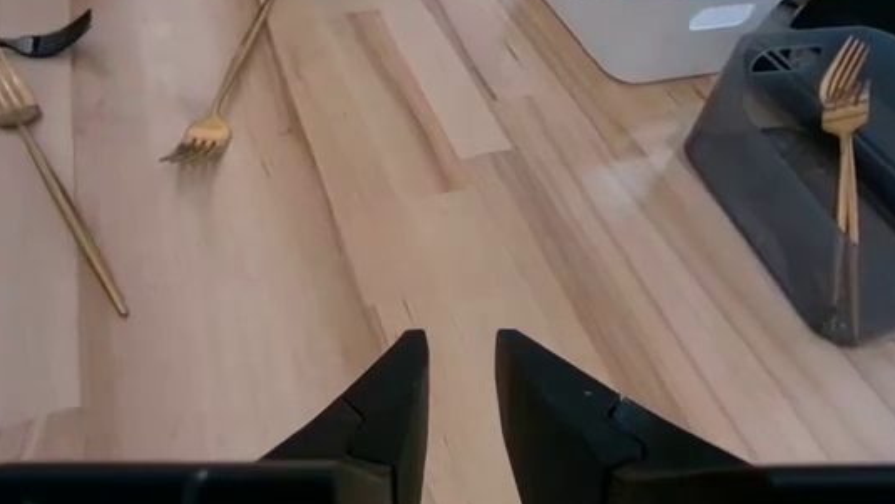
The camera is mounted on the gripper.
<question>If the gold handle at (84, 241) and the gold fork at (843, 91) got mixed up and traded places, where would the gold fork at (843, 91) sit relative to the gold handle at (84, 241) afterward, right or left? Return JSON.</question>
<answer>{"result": "left"}</answer>
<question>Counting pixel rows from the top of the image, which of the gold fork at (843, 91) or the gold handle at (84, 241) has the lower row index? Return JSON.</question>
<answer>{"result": "the gold fork"}</answer>
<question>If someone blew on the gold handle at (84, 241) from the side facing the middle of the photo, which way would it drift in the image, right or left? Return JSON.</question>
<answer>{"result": "left"}</answer>
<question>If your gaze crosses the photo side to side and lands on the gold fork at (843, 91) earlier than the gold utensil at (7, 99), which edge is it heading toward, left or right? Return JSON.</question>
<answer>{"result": "left"}</answer>
